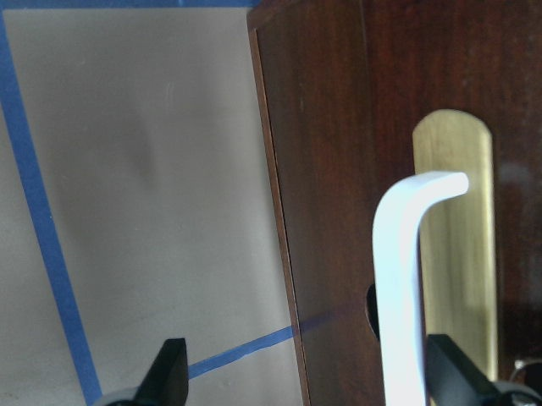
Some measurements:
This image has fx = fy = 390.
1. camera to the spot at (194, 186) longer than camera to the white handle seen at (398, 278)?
yes
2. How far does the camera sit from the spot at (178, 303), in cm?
26.2
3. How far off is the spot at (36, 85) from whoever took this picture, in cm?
21.1
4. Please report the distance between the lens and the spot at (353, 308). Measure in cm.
21.5
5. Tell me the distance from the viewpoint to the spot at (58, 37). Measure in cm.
21.3
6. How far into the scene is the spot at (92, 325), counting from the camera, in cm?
24.0
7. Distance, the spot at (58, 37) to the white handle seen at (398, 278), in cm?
21.3
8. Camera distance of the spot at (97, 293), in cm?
23.9
